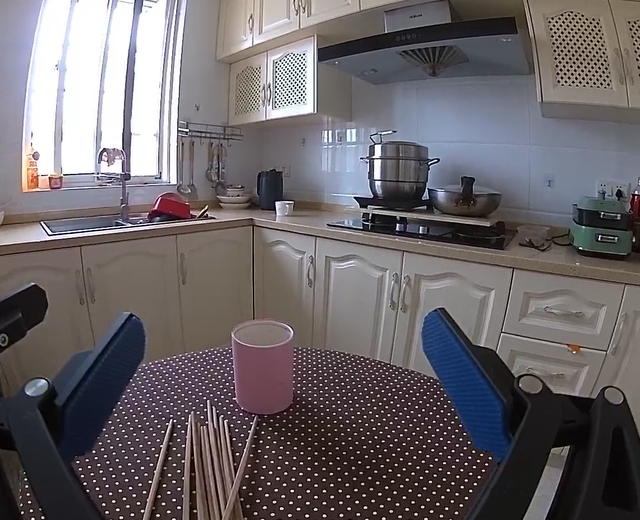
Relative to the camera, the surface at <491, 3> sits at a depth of one hundred centimetres.
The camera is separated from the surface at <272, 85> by one hundred eighty-three centimetres.
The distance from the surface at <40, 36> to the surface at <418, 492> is two hundred twenty-one centimetres.
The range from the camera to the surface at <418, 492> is twenty-nine centimetres.
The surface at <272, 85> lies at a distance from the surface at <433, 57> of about one hundred centimetres.
